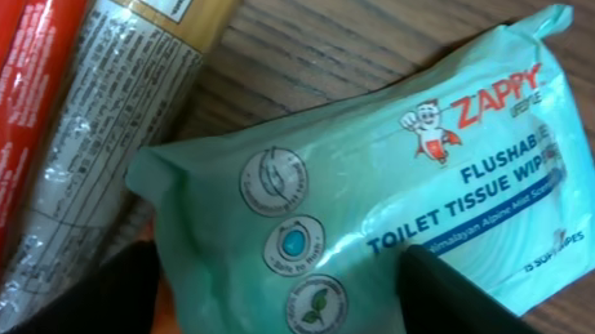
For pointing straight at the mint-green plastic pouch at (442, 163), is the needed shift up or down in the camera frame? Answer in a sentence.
Camera frame says up.
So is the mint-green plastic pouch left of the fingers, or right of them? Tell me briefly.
Right, that's it.
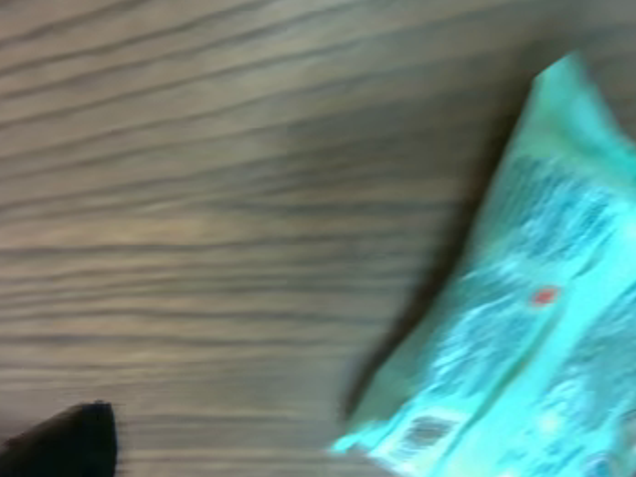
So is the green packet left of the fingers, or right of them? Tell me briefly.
Right, that's it.
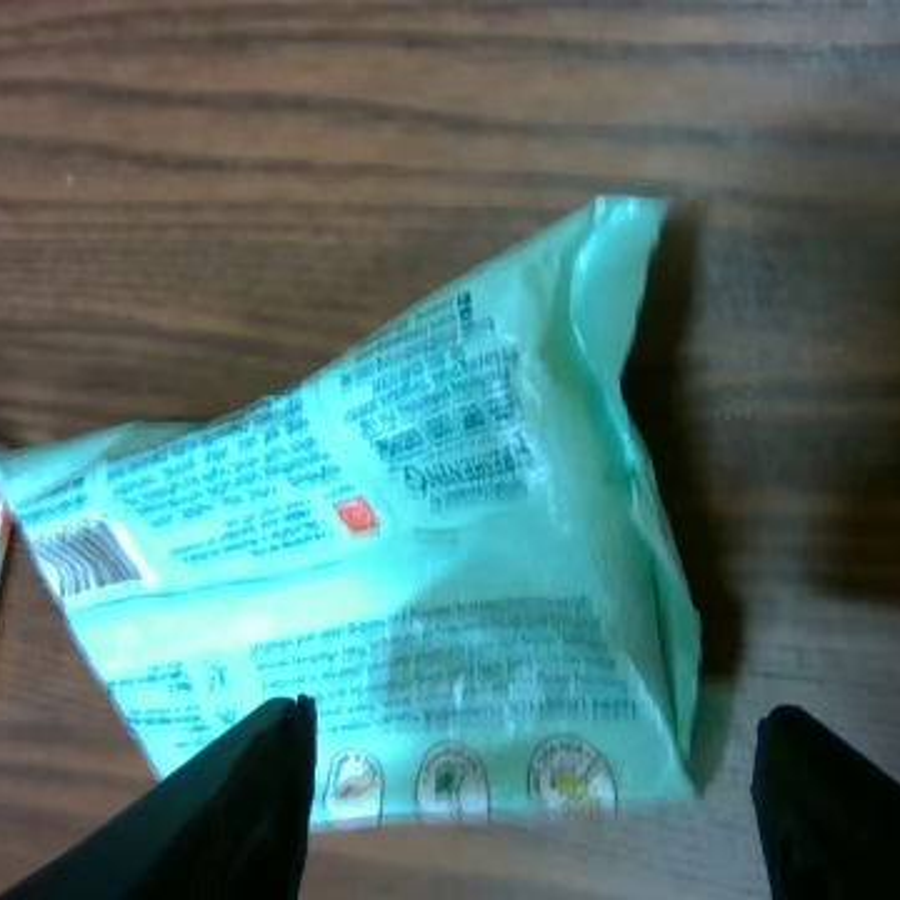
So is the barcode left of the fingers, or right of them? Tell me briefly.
Left, that's it.
